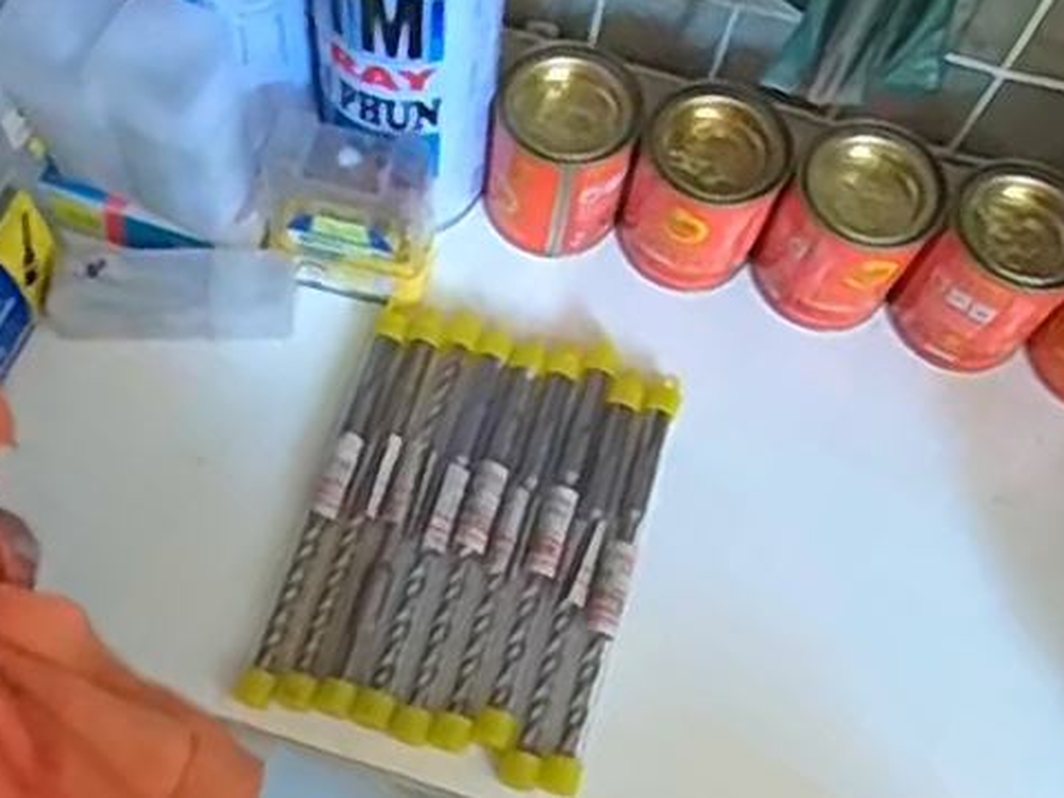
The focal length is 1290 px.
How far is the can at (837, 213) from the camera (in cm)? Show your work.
Opposite edges: (912, 133), (780, 314)
True size: about 8.8 cm
Size in pixels = sqrt((912 - 780)^2 + (314 - 133)^2) = 224 px
Depth = focal length * true size / size in pixels = 1290 * 8.8 / 224 = 50.7 cm
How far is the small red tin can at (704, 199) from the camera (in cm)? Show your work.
Opposite edges: (745, 88), (652, 281)
True size: about 8.4 cm
Size in pixels = sqrt((745 - 652)^2 + (281 - 88)^2) = 214 px
Depth = focal length * true size / size in pixels = 1290 * 8.4 / 214 = 50.6 cm
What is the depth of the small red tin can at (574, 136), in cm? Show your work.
Opposite edges: (563, 41), (563, 256)
True size: about 8.5 cm
Size in pixels = 256 - 41 = 215 px
Depth = focal length * true size / size in pixels = 1290 * 8.5 / 215 = 51.0 cm
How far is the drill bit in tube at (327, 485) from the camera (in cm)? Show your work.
Opposite edges: (404, 306), (248, 703)
True size: about 15.7 cm
Size in pixels = sqrt((404 - 248)^2 + (703 - 306)^2) = 427 px
Depth = focal length * true size / size in pixels = 1290 * 15.7 / 427 = 47.4 cm
